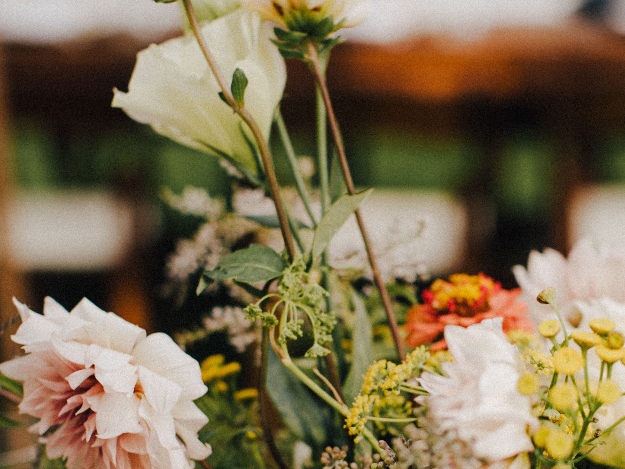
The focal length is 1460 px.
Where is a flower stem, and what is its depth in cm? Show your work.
Location: (350, 191)
Opposite edges: (311, 43), (400, 361)
Apparent size = √((400 - 311)² + (361 - 43)²) = 330 px
Actual size ≈ 13.6 cm
Depth = focal length × actual size / apparent size = 1460 × 13.6 / 330 = 60.2 cm
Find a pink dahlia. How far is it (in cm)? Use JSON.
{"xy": [109, 396], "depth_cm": 55.0}
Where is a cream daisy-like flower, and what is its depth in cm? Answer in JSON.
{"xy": [487, 431], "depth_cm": 53.1}
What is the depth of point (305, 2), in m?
0.591
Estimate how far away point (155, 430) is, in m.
0.551
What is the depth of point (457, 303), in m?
0.640
